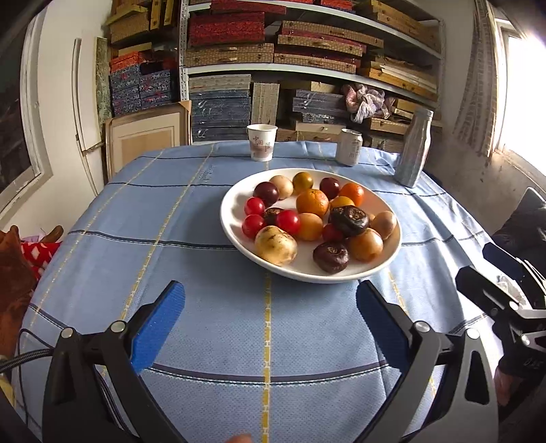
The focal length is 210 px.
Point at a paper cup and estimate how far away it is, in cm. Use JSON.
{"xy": [262, 136], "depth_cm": 45.8}
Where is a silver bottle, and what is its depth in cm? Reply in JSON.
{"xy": [410, 166], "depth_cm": 42.5}
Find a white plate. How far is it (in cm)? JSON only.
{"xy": [234, 197], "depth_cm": 30.7}
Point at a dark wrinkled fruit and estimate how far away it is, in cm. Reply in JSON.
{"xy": [330, 256], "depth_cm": 22.0}
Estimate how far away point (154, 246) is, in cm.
25.8
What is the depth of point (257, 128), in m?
0.490
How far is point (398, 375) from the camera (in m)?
0.133
